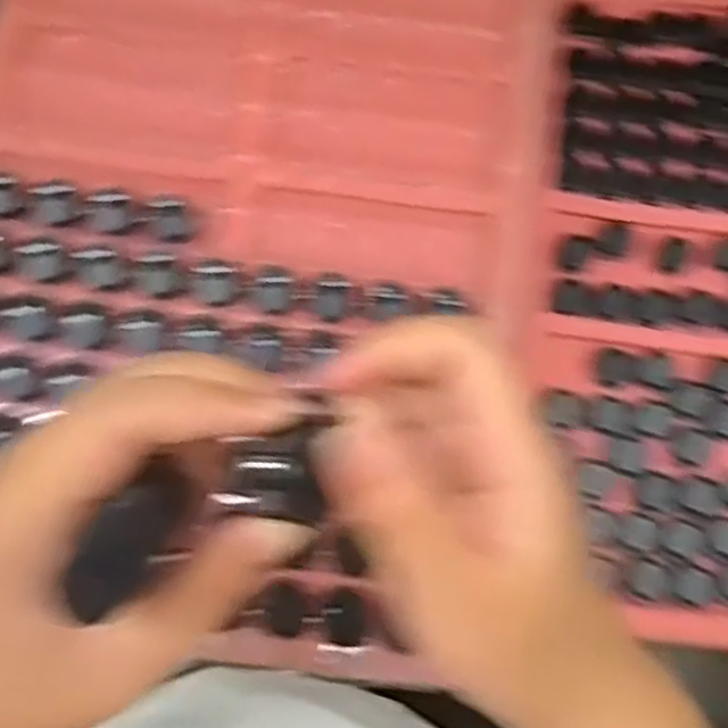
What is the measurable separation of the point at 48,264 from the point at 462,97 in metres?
0.29

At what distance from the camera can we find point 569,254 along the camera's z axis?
628mm

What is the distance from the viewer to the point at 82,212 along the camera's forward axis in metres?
0.56

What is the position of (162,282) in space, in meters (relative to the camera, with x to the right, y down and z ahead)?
(-0.127, -0.053, 0.554)

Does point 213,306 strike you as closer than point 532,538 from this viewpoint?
No

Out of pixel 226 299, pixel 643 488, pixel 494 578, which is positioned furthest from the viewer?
pixel 643 488

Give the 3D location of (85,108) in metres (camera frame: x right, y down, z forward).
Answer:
(-0.185, -0.172, 0.579)

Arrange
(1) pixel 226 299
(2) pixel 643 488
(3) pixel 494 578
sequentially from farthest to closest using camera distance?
(2) pixel 643 488
(1) pixel 226 299
(3) pixel 494 578

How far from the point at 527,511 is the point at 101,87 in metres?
0.47

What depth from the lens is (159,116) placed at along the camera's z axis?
0.58 meters

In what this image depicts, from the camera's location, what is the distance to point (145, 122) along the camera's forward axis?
57.9cm

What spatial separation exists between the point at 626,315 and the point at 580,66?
198 millimetres

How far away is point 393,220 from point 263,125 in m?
0.11

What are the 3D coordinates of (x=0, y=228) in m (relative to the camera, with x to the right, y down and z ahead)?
(-0.231, -0.089, 0.565)

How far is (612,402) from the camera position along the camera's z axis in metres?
0.61

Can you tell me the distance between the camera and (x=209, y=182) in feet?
1.87

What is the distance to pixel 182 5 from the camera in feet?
1.95

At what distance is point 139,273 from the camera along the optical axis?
0.56m

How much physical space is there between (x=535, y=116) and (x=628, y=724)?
42.0 cm

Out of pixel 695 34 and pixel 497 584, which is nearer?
pixel 497 584

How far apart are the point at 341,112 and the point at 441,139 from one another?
0.231 feet

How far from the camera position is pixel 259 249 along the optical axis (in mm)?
562

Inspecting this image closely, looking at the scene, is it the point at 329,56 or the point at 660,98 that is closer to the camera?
the point at 329,56
